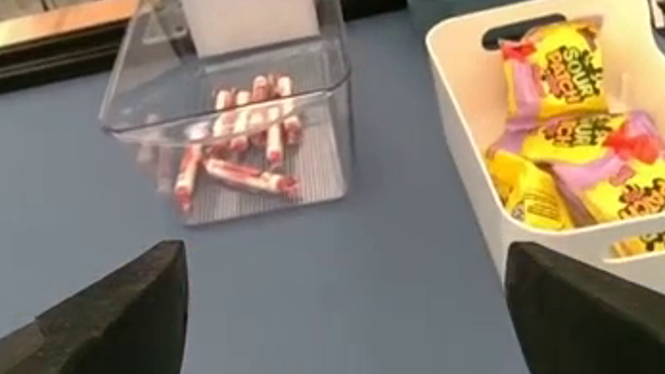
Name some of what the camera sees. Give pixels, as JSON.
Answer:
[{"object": "clear tray", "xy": [234, 71]}]

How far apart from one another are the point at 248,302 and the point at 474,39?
22.8cm

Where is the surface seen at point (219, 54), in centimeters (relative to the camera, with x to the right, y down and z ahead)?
(-10.5, -12.3, 56.8)

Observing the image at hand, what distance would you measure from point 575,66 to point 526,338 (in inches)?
13.90

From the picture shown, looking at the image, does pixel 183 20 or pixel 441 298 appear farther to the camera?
pixel 183 20

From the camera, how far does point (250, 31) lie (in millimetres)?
557

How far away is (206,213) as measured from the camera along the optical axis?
1.391 ft

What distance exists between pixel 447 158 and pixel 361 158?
0.201 feet

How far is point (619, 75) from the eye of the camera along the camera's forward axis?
42.3 centimetres

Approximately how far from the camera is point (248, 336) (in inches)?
14.21

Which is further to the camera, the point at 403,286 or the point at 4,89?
the point at 4,89

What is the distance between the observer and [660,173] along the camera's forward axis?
0.345m

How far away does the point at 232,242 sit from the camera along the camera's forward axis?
417 mm

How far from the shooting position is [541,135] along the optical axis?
407mm

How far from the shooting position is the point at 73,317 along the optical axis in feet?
0.245

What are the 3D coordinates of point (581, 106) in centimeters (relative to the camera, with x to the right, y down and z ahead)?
(16.1, -5.2, 41.2)

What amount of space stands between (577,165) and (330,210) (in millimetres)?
156

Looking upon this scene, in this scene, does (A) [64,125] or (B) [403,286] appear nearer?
(B) [403,286]
